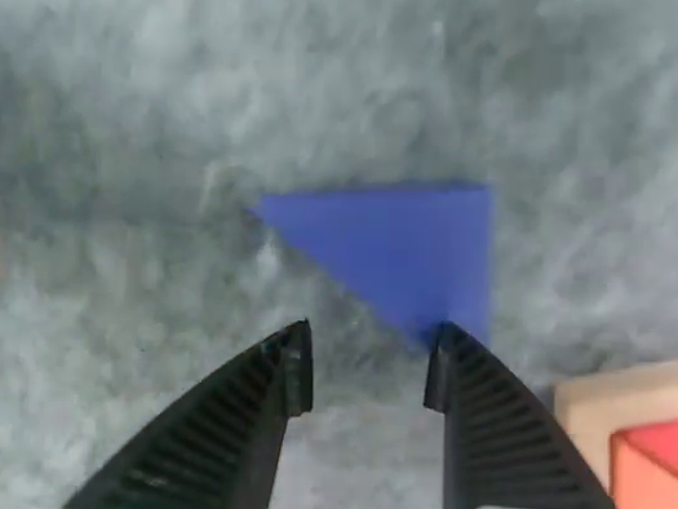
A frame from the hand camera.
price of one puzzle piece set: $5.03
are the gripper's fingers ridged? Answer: yes, both of the black fingers have ridges along them.
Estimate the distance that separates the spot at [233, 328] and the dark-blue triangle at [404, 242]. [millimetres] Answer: around 43 millimeters
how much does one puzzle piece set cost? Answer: one puzzle piece set costs $5.03.
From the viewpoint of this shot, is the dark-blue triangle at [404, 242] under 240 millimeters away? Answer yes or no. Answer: yes
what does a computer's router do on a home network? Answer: directs traffic between devices and the internet
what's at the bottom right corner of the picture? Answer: a tan box or tray with something red and orange inside
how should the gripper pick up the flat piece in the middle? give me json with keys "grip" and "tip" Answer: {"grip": "pinch it gently by two opposite edges", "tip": "line up the fingers over it before closing, and avoid the thin pointed corners"}
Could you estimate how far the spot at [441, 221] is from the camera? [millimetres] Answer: around 124 millimeters
